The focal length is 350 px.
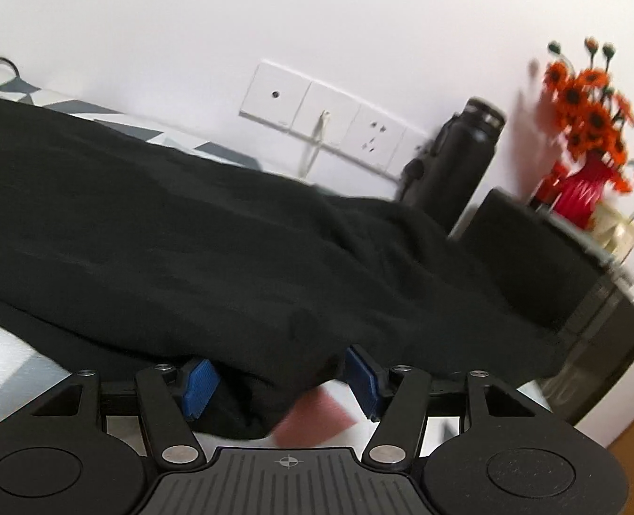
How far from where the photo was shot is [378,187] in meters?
0.59

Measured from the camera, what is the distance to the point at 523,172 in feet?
1.94

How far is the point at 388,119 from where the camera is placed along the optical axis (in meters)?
0.54

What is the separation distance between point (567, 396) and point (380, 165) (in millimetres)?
524

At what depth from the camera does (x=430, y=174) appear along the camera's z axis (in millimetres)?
523

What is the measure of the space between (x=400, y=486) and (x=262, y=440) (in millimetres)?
95

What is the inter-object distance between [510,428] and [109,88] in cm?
67.0

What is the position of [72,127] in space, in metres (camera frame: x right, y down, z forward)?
(-0.232, -0.129, 0.262)

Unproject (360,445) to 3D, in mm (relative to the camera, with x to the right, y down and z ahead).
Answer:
(25, 97, 164)

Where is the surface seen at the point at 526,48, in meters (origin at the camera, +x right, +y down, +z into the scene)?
(0.400, -0.385, 0.478)

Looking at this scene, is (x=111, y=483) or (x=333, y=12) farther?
(x=333, y=12)

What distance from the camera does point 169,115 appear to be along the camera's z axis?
518mm

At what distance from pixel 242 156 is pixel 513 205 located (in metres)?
0.44

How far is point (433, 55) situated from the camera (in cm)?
49.4

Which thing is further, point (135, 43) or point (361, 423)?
point (135, 43)

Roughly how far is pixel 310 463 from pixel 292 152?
21.65 inches

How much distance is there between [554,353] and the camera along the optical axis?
0.30 meters

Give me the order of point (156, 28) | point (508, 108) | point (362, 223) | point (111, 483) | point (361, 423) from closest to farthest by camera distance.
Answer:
point (111, 483)
point (361, 423)
point (362, 223)
point (156, 28)
point (508, 108)

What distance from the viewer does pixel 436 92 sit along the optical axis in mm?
524

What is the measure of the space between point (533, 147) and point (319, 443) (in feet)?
2.19

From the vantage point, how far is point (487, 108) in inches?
17.72

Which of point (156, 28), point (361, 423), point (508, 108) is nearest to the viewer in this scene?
point (361, 423)
